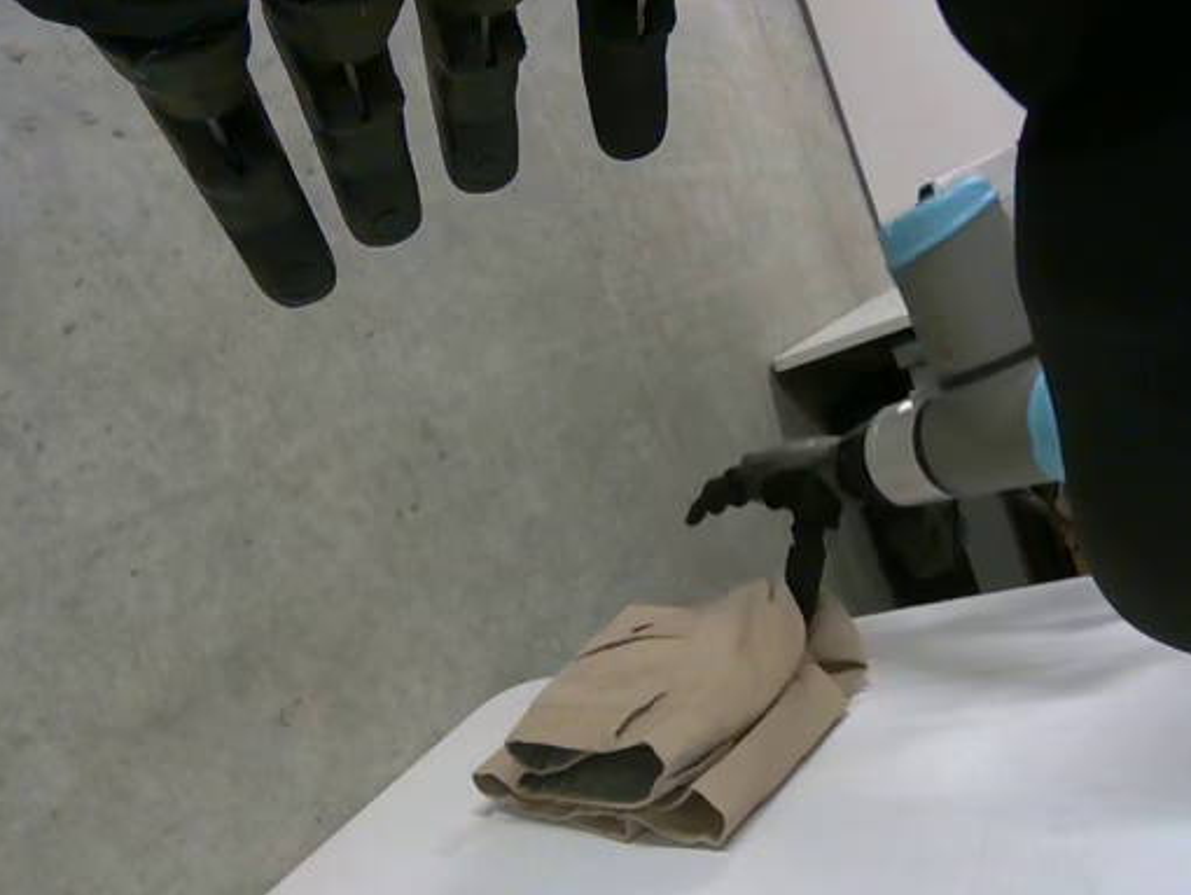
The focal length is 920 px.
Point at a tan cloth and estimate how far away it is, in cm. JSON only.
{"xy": [687, 711], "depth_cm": 55.2}
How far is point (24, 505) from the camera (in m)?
0.621
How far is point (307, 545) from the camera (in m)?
0.804
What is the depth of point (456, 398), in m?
1.008
